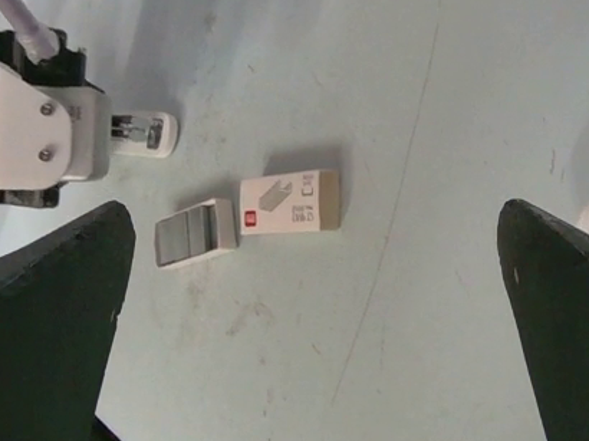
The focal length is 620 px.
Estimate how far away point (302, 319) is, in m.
0.312
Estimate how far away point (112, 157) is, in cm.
44.2
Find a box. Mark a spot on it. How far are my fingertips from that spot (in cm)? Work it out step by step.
Where the fingertips would meet: at (312, 211), depth ≈ 14.9 cm
Box: at (286, 201), depth ≈ 31.1 cm
Ahead = object depth − fingertip depth = 31.1 − 14.9 = 16.2 cm
Right of the fingertips ≈ -1.4 cm
Down from the fingertips ≈ 1.4 cm
Total distance = √(ahead² + right² + down²) = √(16.2² + (-1.4)² + 1.4²) = 16.3 cm
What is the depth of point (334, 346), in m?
0.297
